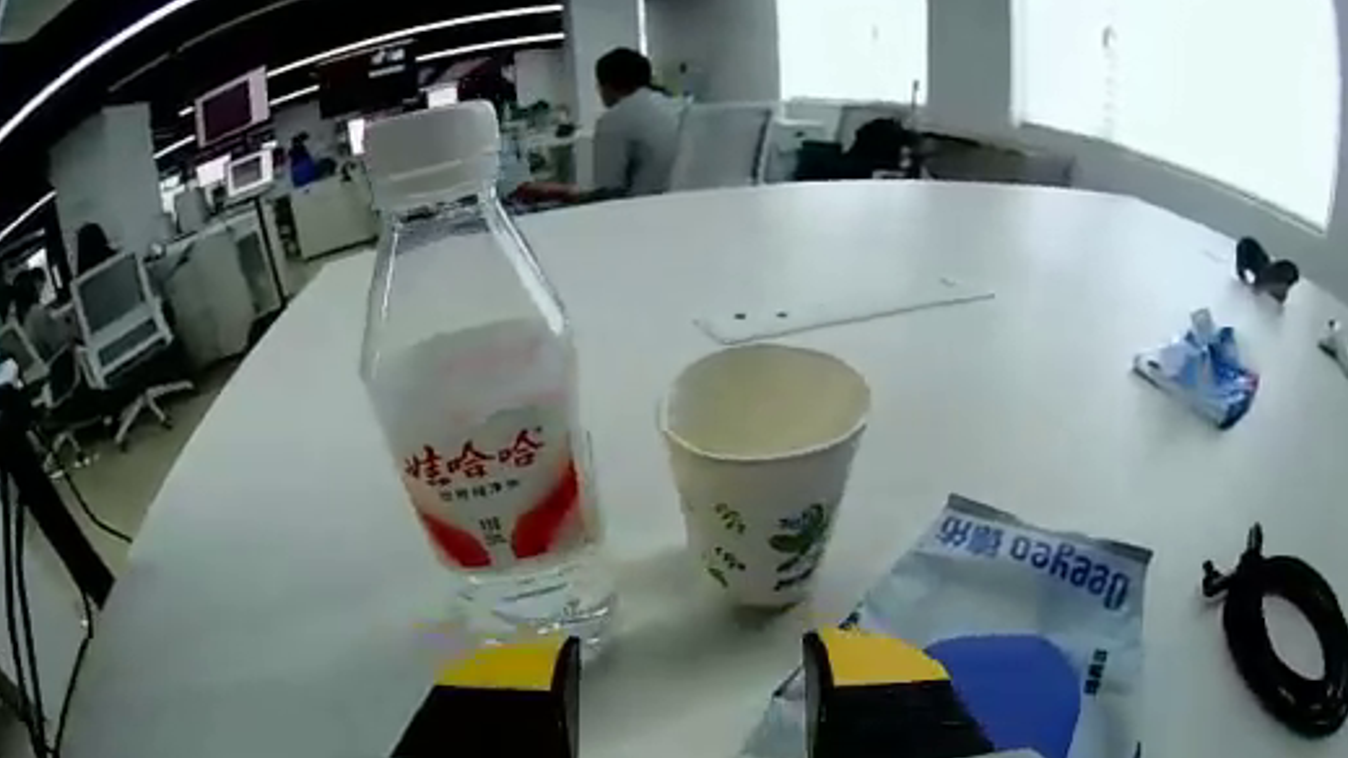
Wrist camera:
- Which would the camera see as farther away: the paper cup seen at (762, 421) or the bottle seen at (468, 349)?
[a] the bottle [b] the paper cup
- b
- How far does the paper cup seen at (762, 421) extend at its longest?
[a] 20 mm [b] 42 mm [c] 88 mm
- c
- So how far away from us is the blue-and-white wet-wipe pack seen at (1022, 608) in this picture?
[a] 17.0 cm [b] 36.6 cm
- a
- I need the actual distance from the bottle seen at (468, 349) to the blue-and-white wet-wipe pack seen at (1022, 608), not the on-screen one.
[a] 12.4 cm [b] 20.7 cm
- b
